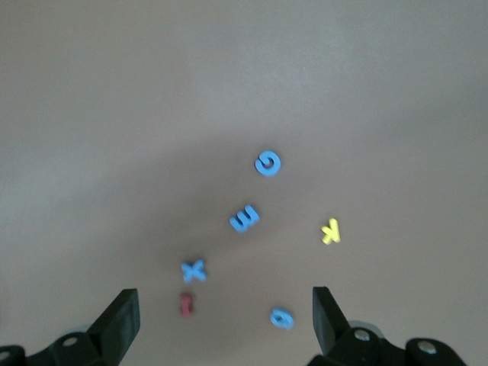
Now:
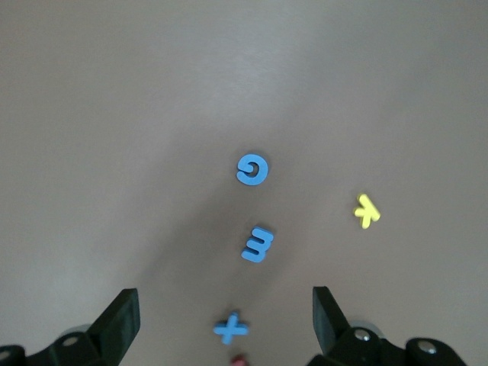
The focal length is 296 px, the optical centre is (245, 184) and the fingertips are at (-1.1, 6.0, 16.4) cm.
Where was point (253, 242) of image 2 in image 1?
[242, 214]
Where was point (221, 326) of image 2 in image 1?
[188, 265]
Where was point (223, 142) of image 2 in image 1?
[256, 135]
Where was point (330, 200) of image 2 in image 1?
[310, 211]
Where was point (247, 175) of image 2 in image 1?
[262, 166]
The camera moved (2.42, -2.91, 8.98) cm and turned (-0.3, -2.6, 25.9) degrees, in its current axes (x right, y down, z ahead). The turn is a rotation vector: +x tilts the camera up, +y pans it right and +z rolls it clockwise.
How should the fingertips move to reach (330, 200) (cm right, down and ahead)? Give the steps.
In image 1: (310, 211)
Lens distortion: small
With the camera's turn undone = (310, 211) rotated by (0.3, 2.6, -25.9) degrees = (329, 175)
Parallax in y = 175 - 200 = -25 px
Pixels from centre = 175 - 184 = -9 px
Depth = (focal length * move down - pixels from centre * move ahead) / parallax = (296 * (-2.91) - (-9) * 8.98) / (-25) = (-861.36 - (-80.82)) / (-25) = -780.54 / (-25) = 31.2 cm
Right of the camera = (x - centre x) * depth / focal length = (330 - 245) * 31.2 / 296 = 9.0 cm
Down from the camera = (y - centre y) * depth / focal length = (200 - 184) * 31.2 / 296 = 1.7 cm
Offset = (right, down, depth) - fingertips = (9.0, 1.7, 31.2) - (-1.1, 6.0, 16.4) = (10.1, -4.3, 14.8) cm
Would closing now pinch that exact spot? no
